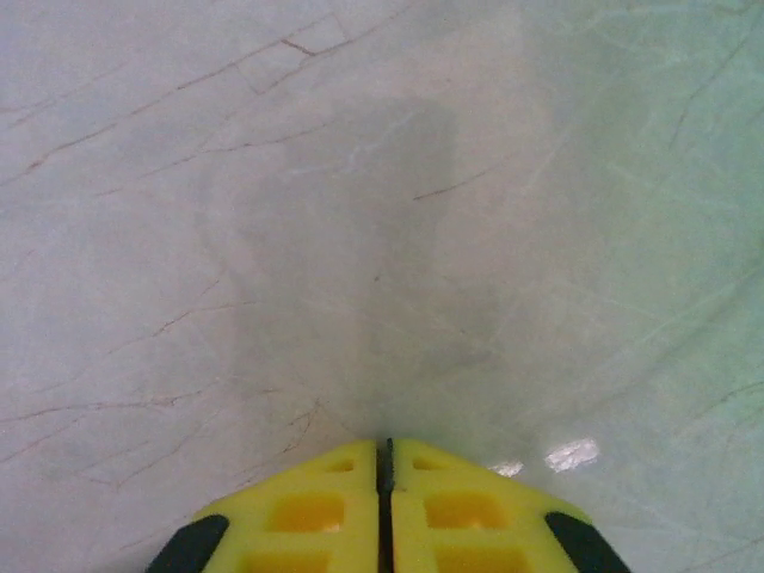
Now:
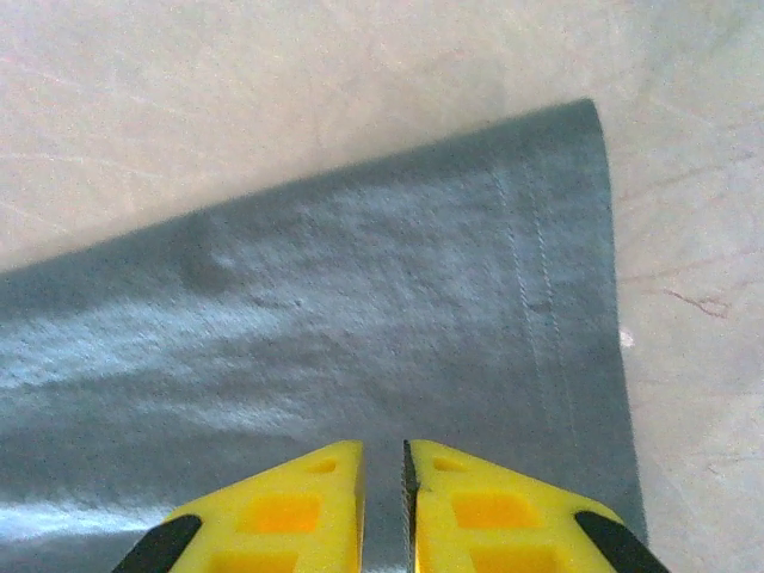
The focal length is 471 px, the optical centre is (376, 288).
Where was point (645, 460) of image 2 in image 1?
out of view
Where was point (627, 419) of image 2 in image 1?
out of view
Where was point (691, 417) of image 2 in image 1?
out of view
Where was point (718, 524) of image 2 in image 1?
out of view
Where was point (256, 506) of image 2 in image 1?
on the gripper
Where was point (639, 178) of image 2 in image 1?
out of view
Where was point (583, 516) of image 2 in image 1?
on the gripper
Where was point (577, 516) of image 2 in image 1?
on the gripper
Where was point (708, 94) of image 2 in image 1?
out of view
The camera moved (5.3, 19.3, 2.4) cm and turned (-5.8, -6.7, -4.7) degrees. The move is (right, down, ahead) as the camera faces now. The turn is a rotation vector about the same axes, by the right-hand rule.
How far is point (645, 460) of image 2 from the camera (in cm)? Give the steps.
In image 1: out of view, so can't triangulate
Estimated depth ≈ 13.6 cm
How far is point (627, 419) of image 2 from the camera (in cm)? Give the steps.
In image 1: out of view, so can't triangulate
Estimated depth ≈ 13.1 cm
